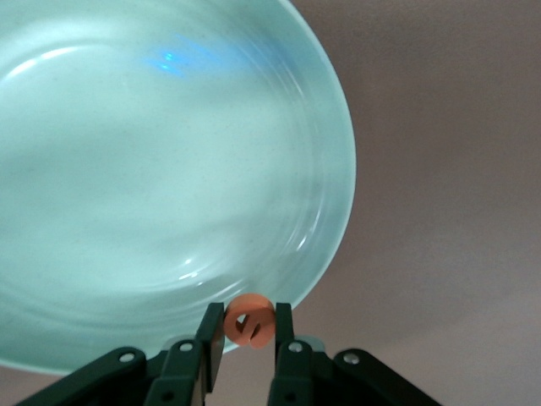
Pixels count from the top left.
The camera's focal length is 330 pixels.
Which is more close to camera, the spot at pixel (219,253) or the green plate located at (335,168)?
the green plate located at (335,168)
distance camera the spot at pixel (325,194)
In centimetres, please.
14.1 cm
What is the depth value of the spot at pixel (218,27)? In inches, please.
4.6 in
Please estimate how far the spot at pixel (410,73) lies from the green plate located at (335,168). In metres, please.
0.060 m
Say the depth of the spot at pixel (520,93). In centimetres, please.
16.3 cm
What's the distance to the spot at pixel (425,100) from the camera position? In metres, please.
0.155 m
